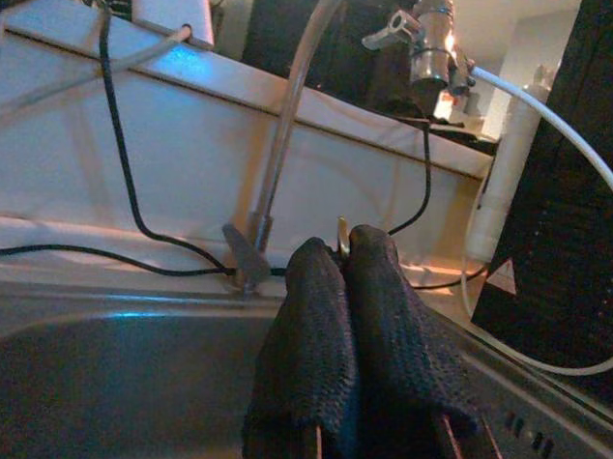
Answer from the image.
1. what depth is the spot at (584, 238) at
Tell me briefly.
It's about 0.403 meters away.
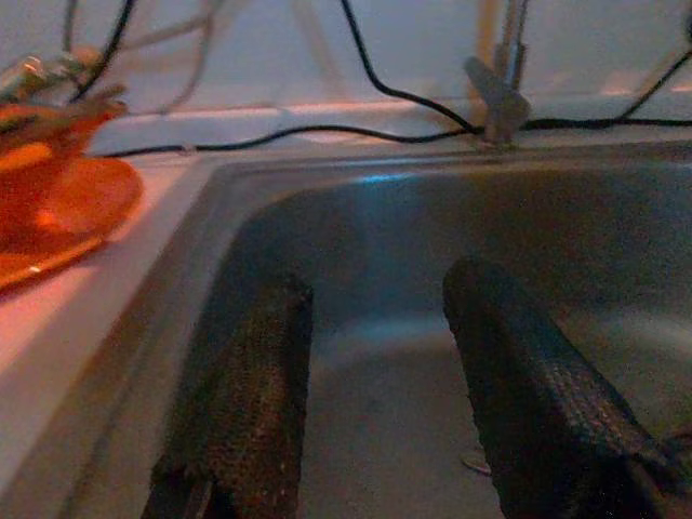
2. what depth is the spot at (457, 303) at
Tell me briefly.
It's about 0.095 meters away.
